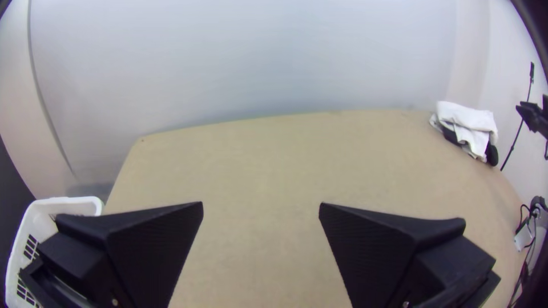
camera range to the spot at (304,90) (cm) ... 56.4
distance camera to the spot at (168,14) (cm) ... 35.5
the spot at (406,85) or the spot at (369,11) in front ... spot at (369,11)
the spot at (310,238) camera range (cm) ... 25.7
